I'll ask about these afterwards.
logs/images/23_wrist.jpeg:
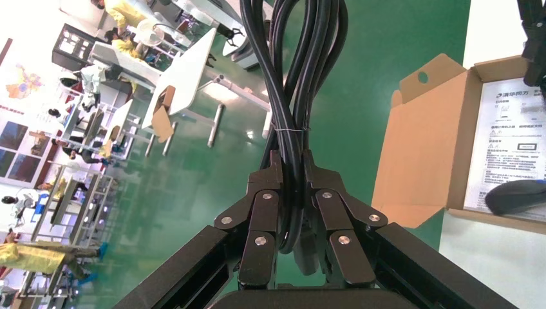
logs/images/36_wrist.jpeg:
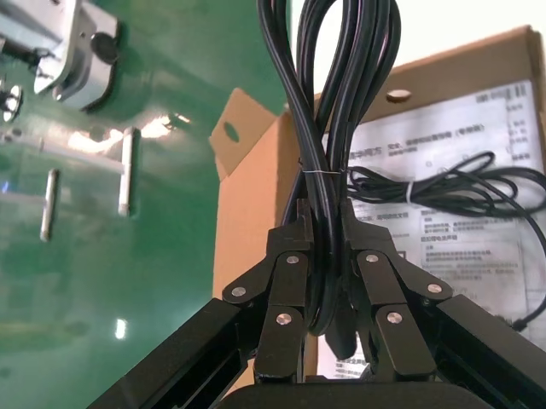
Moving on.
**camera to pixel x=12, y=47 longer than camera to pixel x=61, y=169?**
no

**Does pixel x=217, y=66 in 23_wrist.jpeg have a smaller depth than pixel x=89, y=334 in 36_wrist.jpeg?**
no

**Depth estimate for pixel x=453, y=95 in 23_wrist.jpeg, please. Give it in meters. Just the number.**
0.47

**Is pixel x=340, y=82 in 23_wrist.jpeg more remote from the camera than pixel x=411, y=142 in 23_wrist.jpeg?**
yes

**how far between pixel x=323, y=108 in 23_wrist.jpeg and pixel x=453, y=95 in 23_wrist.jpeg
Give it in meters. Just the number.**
1.33

